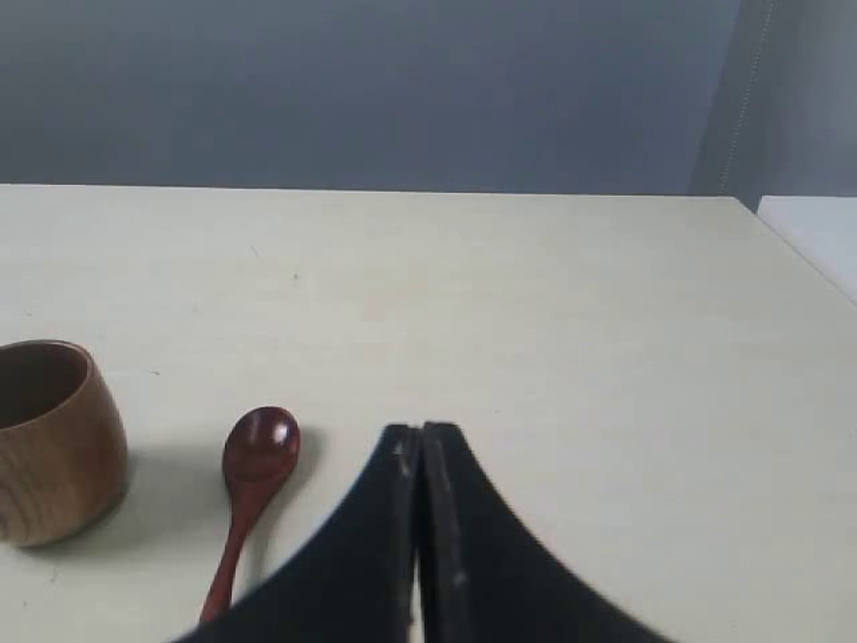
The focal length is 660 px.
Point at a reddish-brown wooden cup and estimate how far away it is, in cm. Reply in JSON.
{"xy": [52, 444], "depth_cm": 28.3}
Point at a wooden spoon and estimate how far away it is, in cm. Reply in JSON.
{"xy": [252, 480], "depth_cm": 34.1}
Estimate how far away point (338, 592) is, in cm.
6.7
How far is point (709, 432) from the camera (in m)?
0.396
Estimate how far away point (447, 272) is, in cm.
54.9
